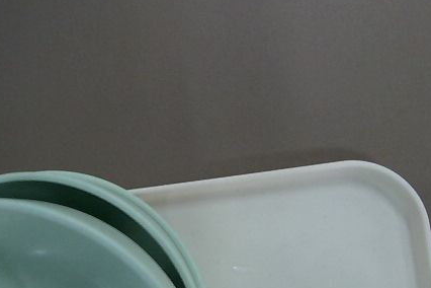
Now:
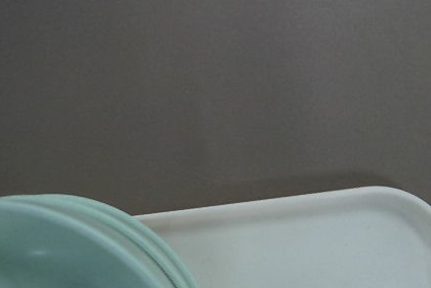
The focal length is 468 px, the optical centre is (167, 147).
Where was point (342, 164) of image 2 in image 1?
[322, 141]
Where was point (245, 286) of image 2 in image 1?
[232, 255]
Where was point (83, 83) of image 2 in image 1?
[79, 67]
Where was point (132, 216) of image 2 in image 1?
[127, 190]
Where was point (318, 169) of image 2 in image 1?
[300, 146]
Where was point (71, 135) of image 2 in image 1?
[68, 116]
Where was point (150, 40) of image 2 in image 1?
[142, 25]
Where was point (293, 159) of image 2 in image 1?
[277, 136]
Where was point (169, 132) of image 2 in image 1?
[161, 112]
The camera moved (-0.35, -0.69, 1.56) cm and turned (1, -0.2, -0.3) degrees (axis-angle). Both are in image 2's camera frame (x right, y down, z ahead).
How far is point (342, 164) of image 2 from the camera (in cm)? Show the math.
Match in image 1: (322, 141)
Lens distortion: small
Without the rotation = (322, 141) rotated by (-1, 0.2, 0.3) degrees = (324, 150)
Disparity in x = 324 - 342 = -18 px
Pixels from centre = 324 - 167 = 157 px
Depth = (focal length · move right - pixels from centre · move ahead) / disparity = (468 · (-0.35) - 157 · 1.56) / (-18) = (-163.8 - 244.92) / (-18) = -408.72 / (-18) = 22.7 cm
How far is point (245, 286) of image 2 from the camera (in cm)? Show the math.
Match in image 1: (232, 255)
Lens distortion: small
Without the rotation = (232, 255) rotated by (-1, 0.2, 0.3) degrees = (233, 264)
Disparity in y = 264 - 286 = -22 px
Pixels from centre = 264 - 147 = 117 px
Depth = (focal length · move down - pixels from centre · move ahead) / disparity = (468 · (-0.69) - 117 · 1.56) / (-22) = (-322.92 - 182.52) / (-22) = -505.44 / (-22) = 23.0 cm
